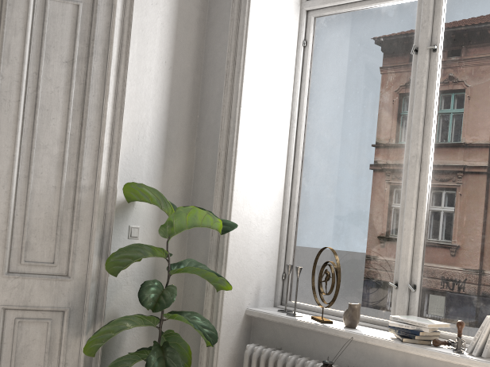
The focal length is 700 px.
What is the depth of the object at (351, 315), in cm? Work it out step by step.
Edges: (352, 303), (350, 328)
Actual span ≈ 14.1 cm
Span in the image = sqrt((352 - 350)^2 + (328 - 303)^2) = 25 px
Distance = focal length * actual span / span in the image = 700 * 14.1 / 25 = 394.8 cm
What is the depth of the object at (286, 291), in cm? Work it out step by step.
Edges: (289, 264), (283, 312)
Actual span ≈ 29.2 cm
Span in the image = sqrt((289 - 283)^2 + (312 - 264)^2) = 48 px
Distance = focal length * actual span / span in the image = 700 * 29.2 / 48 = 425.8 cm
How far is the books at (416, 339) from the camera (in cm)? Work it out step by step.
Edges: (395, 337), (432, 343)
Actual span ≈ 19.2 cm
Span in the image = sqrt((432 - 395)^2 + (343 - 337)^2) = 37 px
Distance = focal length * actual span / span in the image = 700 * 19.2 / 37 = 363.2 cm
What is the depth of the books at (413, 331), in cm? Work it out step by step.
Edges: (393, 330), (439, 332)
Actual span ≈ 23.7 cm
Span in the image = sqrt((439 - 393)^2 + (332 - 330)^2) = 46 px
Distance = focal length * actual span / span in the image = 700 * 23.7 / 46 = 360.7 cm
